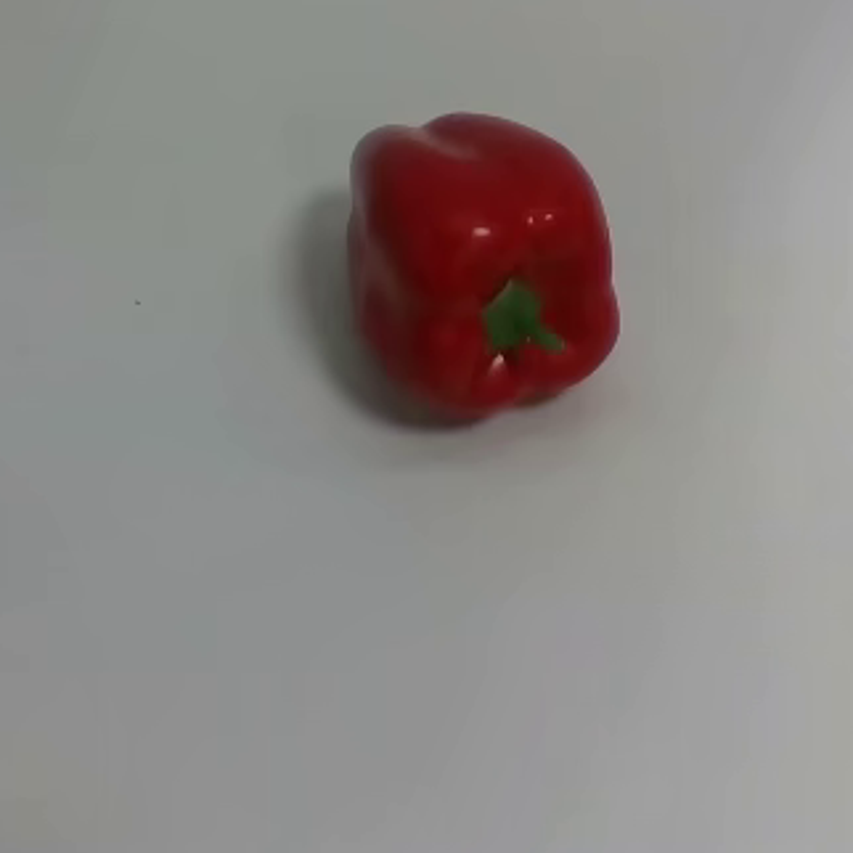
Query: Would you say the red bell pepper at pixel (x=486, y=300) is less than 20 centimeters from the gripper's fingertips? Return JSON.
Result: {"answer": false}
